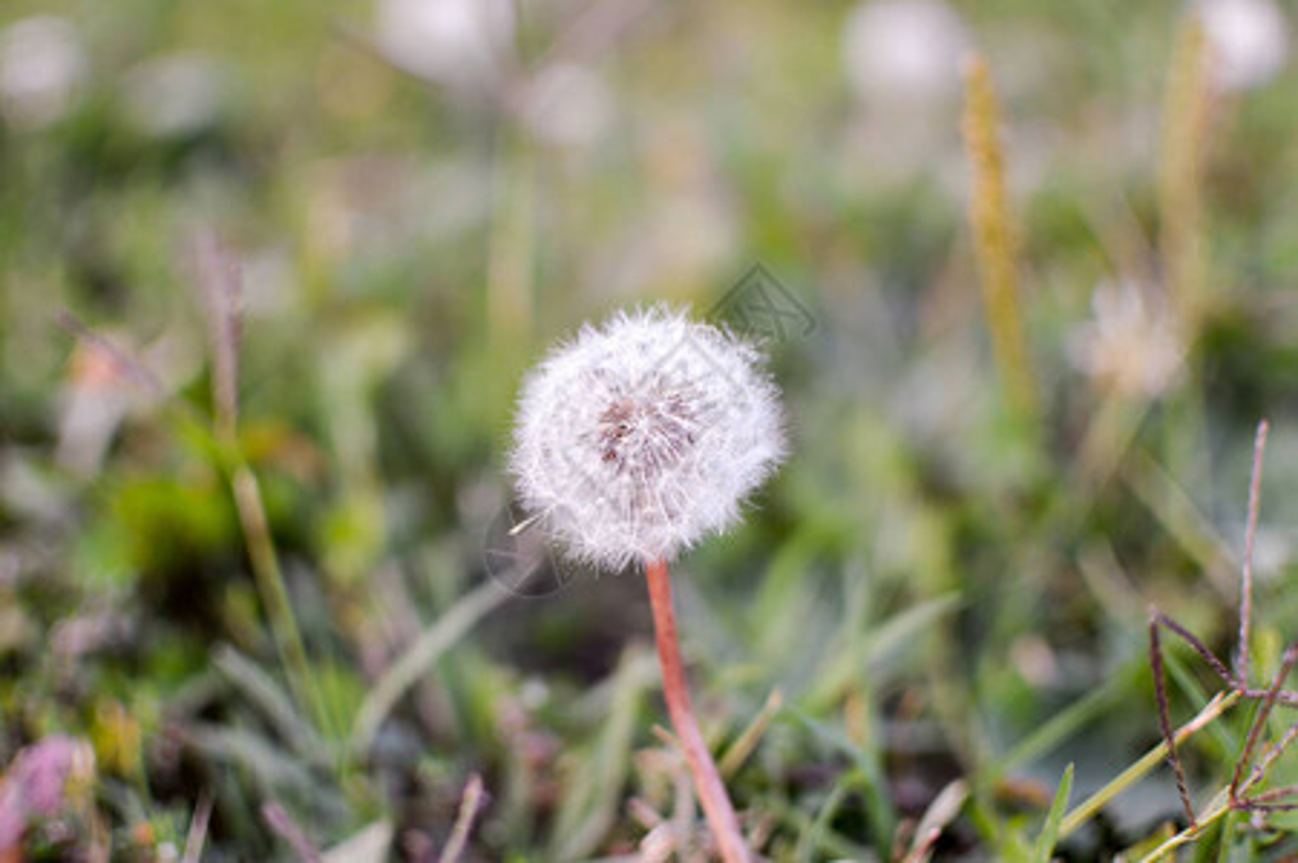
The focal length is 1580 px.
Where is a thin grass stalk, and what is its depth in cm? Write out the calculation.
Pixel: (240, 476)
Opposite edges: (205, 234), (326, 729)
Apparent size = √((326 - 205)² + (729 - 234)²) = 510 px
Real size ≈ 10.5 cm
Depth = focal length · real size / apparent size = 1580 · 10.5 / 510 = 32.5 cm
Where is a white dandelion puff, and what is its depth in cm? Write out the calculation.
Pixel: (646, 438)
Opposite edges: (525, 507), (761, 366)
Apparent size = √((761 - 525)² + (507 - 366)²) = 275 px
Real size ≈ 4.4 cm
Depth = focal length · real size / apparent size = 1580 · 4.4 / 275 = 25.3 cm
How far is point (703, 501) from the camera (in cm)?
25.1
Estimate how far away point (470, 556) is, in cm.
36.5
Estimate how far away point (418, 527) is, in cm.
36.9
